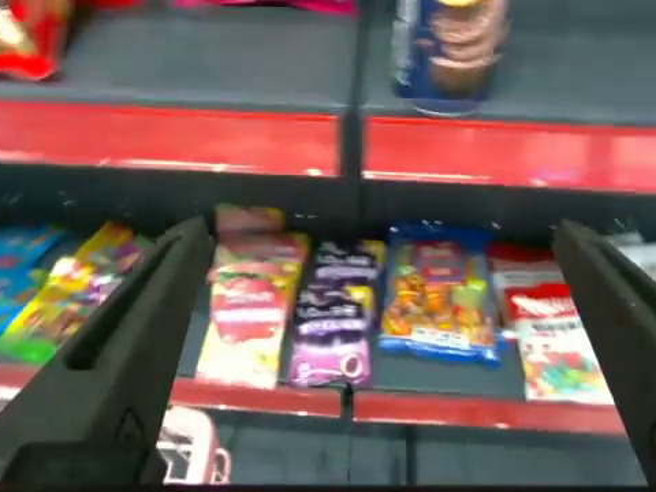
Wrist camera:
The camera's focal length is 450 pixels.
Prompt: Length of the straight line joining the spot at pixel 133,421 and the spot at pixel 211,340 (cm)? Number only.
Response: 57.1

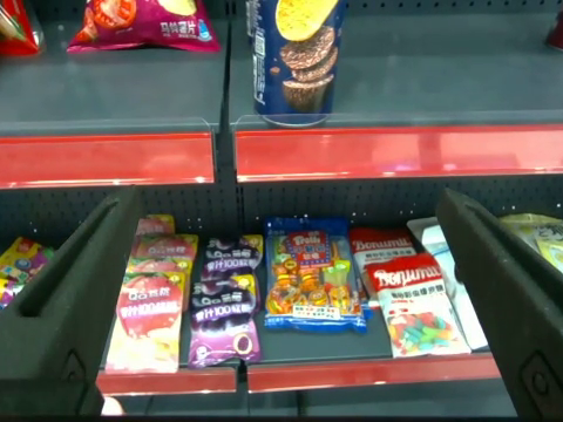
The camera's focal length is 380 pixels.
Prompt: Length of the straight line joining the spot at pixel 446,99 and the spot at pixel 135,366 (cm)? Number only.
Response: 54.0

